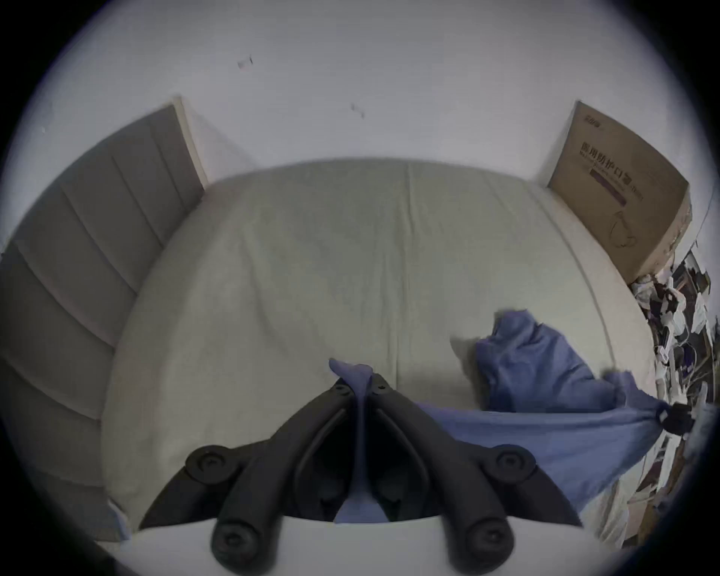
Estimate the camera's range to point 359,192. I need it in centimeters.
49 cm.
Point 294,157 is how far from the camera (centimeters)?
63 cm.
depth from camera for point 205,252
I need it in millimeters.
383 mm.
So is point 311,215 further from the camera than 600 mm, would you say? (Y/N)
N.
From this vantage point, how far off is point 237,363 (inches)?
10 in.
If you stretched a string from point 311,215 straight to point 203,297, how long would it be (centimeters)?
28 cm.
